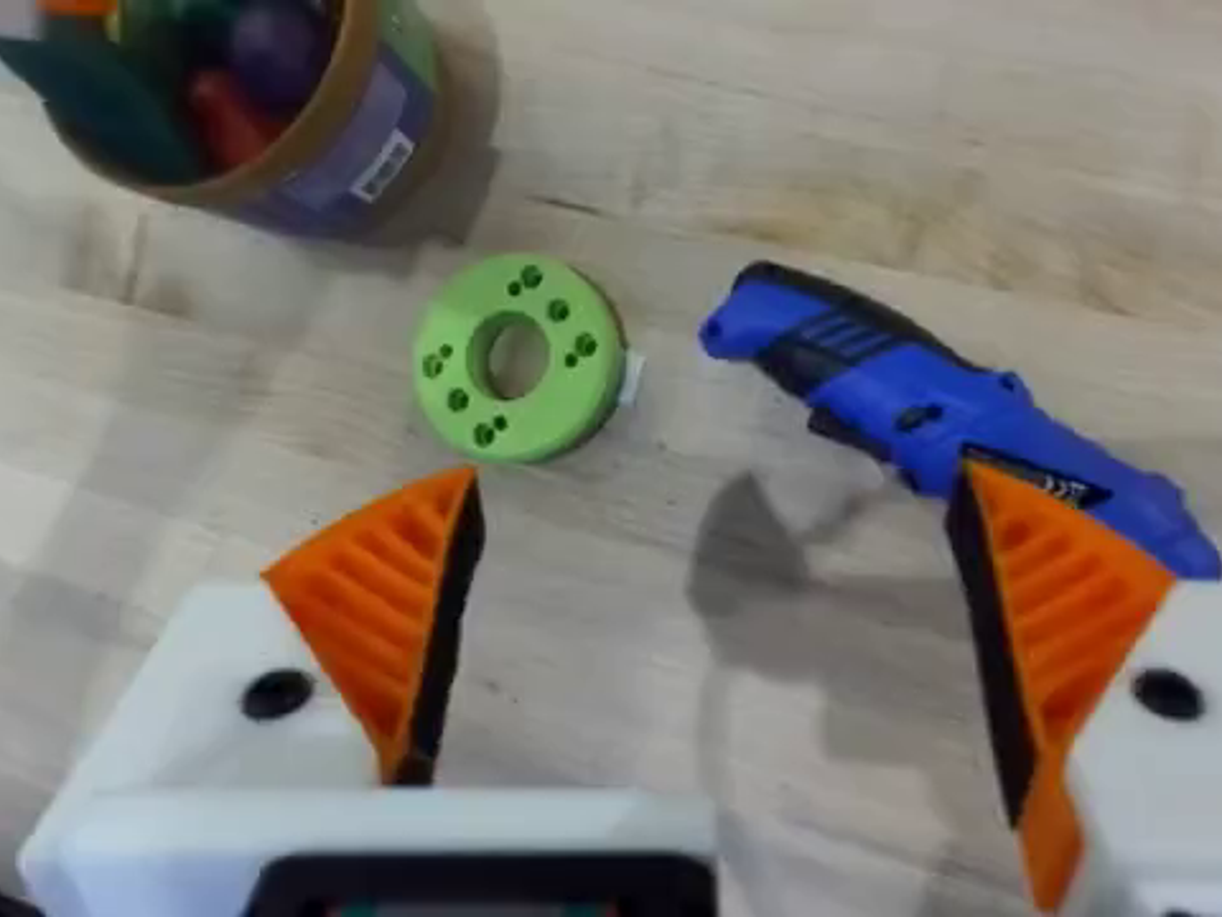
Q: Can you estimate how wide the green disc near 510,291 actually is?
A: 9 centimetres wide.
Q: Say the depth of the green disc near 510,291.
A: 40 centimetres, roughly.
